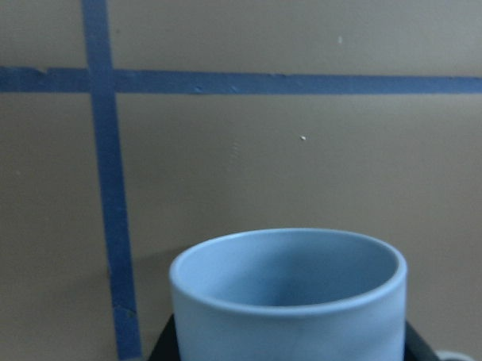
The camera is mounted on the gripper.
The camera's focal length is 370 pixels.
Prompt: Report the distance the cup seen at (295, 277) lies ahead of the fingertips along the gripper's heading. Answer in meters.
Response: 0.006 meters.

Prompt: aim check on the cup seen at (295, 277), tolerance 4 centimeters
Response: Yes.

